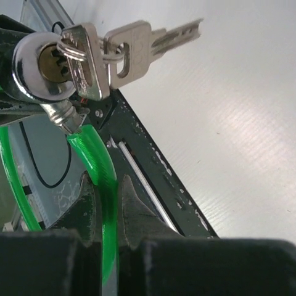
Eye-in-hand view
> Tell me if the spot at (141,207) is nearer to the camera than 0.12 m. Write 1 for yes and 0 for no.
1
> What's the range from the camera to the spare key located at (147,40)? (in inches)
3.5
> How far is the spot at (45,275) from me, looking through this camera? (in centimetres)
3.0
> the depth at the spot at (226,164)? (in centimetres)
30.0
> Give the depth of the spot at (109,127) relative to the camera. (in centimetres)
43.5
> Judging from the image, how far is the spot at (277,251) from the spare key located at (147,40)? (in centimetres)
7.3
